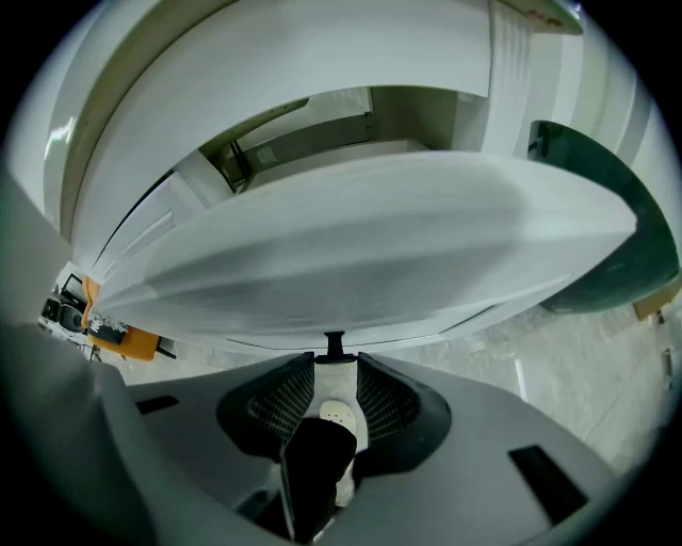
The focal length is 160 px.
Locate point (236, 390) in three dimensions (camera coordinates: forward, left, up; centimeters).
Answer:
(5.4, 4.6, -5.1)

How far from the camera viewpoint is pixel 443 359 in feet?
1.448

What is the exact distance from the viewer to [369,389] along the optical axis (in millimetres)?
91

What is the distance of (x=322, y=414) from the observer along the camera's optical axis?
0.398 m

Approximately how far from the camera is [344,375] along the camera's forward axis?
1.588 ft

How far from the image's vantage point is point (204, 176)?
0.429 feet

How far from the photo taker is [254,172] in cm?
43.3

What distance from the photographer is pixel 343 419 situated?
374 mm

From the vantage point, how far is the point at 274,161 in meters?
0.415

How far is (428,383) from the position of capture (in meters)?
0.062
